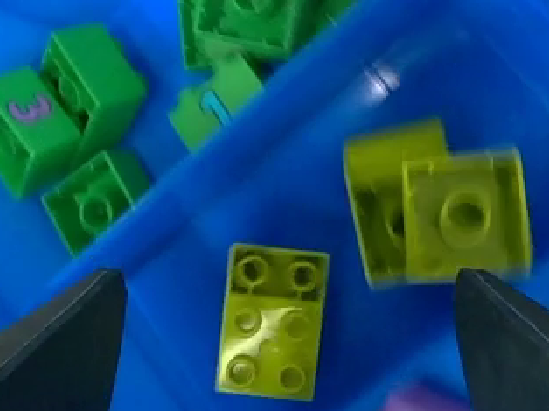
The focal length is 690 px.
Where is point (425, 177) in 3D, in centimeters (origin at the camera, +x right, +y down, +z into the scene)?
(4.2, -0.8, 18.8)

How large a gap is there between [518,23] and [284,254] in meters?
0.106

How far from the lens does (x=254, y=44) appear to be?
209mm

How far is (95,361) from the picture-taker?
0.127 m

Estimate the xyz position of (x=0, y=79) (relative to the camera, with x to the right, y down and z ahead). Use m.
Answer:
(-0.091, -0.042, 0.231)

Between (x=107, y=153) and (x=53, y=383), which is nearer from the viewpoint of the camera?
(x=53, y=383)

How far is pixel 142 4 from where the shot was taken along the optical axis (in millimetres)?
256

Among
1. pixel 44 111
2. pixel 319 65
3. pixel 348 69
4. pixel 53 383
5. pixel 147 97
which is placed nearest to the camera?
pixel 53 383

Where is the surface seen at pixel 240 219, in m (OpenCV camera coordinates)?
(-0.012, 0.005, 0.249)

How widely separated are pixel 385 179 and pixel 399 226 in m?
0.015

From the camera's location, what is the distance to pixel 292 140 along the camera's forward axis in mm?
240

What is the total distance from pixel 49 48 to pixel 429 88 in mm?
130

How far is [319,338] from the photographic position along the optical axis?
225 millimetres

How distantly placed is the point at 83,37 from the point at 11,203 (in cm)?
6.3

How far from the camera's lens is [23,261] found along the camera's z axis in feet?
0.742

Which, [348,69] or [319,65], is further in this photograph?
[348,69]

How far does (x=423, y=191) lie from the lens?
18.8cm

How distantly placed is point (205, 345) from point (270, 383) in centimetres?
3.9

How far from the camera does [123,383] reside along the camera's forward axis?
224mm

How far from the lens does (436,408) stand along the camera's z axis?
0.214 meters

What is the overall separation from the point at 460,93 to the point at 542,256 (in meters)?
0.063

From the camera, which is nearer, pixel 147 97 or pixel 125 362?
pixel 125 362

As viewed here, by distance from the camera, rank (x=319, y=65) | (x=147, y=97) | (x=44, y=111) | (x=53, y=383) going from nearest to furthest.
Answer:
(x=53, y=383), (x=319, y=65), (x=44, y=111), (x=147, y=97)
